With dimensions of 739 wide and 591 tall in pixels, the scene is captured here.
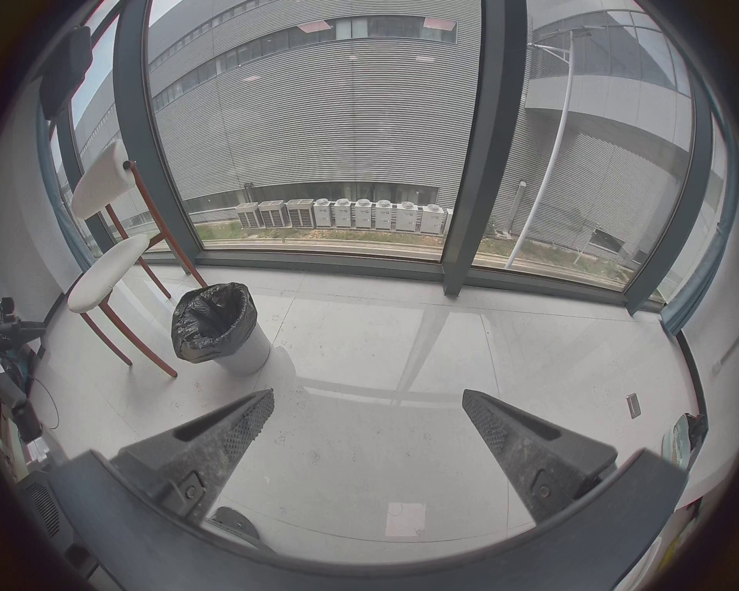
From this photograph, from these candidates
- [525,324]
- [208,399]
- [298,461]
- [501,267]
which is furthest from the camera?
[501,267]

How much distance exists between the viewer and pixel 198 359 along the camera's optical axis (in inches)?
16.45

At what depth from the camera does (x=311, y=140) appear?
60.2 cm

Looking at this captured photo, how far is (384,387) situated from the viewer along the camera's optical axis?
58.4cm

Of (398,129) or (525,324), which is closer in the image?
(398,129)

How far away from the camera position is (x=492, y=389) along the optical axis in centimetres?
55.8

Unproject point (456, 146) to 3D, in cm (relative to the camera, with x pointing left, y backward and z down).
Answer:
(-30.8, -56.1, -52.2)

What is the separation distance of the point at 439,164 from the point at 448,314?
57.3 cm

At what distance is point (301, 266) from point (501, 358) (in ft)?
3.109

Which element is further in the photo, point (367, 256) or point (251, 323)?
point (367, 256)

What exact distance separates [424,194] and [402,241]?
0.229 meters

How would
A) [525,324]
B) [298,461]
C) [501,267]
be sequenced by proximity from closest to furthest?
[298,461] → [525,324] → [501,267]

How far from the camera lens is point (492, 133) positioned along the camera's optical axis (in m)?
0.391

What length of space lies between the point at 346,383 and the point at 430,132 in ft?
2.866

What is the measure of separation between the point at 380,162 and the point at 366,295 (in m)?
0.522

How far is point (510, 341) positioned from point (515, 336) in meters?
0.039

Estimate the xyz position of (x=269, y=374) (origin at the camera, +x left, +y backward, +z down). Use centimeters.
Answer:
(33.1, -60.4, 26.1)

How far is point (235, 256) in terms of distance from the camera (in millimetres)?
978

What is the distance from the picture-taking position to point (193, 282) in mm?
913

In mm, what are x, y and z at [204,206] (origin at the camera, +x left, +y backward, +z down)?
(868, -819, -480)

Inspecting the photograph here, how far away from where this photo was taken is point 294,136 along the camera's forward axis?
594 millimetres

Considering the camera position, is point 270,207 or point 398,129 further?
point 270,207

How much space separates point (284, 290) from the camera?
2.854 ft
